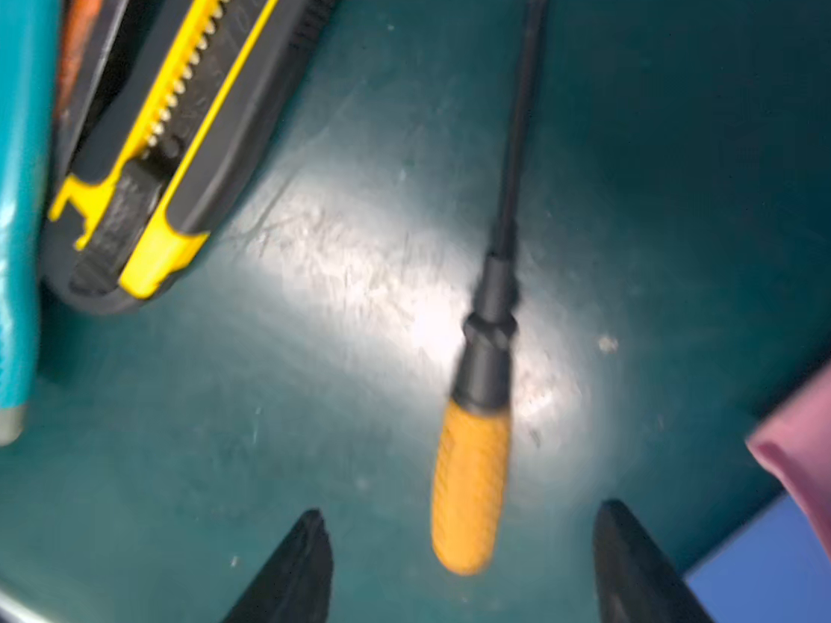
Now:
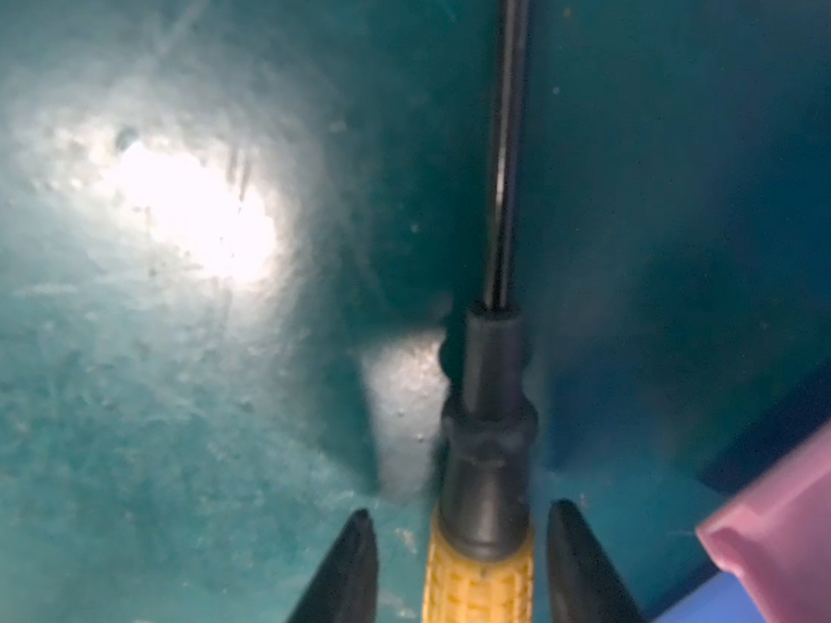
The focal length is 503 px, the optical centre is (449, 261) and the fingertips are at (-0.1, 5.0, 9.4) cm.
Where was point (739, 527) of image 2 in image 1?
[777, 438]
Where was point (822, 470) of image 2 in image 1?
out of view
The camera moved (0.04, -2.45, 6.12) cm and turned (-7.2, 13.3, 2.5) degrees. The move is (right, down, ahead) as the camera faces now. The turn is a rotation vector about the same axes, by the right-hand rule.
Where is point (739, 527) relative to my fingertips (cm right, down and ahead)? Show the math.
In image 1: (777, 438)
Lens distortion: small
Without the rotation = (777, 438) rotated by (7.2, -13.3, -2.5) degrees = (628, 344)
Parallax in y = 344 - 527 = -183 px
Pixels from centre = 344 - 261 = 83 px
Depth = (focal length * move down - pixels from centre * move ahead) / parallax = (503 * (-2.45) - 83 * 6.12) / (-183) = (-1232.35 - 507.96) / (-183) = -1740.31 / (-183) = 9.5 cm
Right of the camera: about 5.5 cm
Down from the camera: about 4.7 cm
Offset = (right, down, depth) - fingertips = (5.5, 4.7, 9.5) - (-0.1, 5.0, 9.4) = (5.6, -0.3, 0.1) cm
Is that point where the fingertips would close? no
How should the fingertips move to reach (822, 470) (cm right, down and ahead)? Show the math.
In image 1: out of view, so can't triangulate
Estimated depth: about 9.5 cm
Right of the camera: about 7.1 cm
Down from the camera: about 3.7 cm
Offset = (right, down, depth) - fingertips = (7.1, 3.7, 9.5) - (-0.1, 5.0, 9.4) = (7.2, -1.3, 0.1) cm
Is that point where the fingertips would close? no
